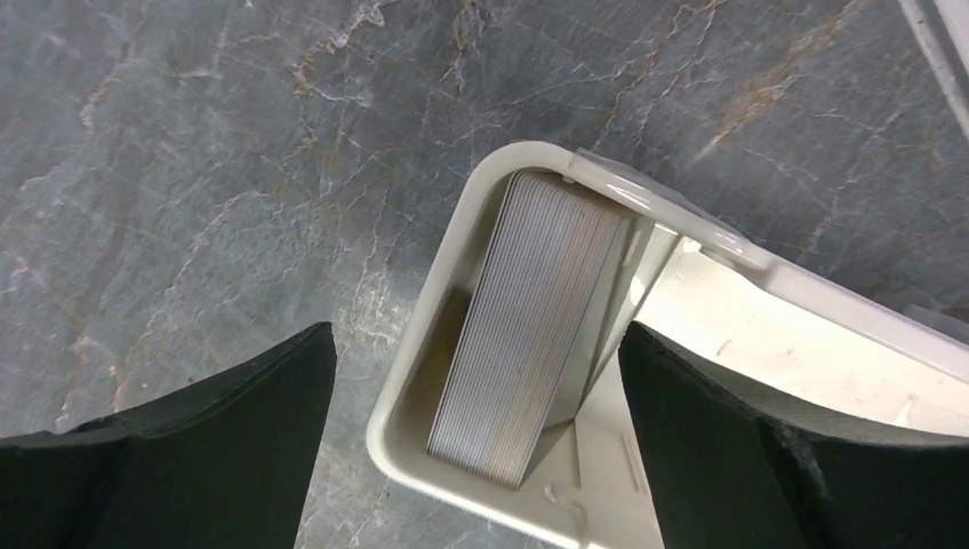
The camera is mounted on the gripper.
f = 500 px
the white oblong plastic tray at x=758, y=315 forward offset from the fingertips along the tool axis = 1.8 centimeters
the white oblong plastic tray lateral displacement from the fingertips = 9.9 centimeters right
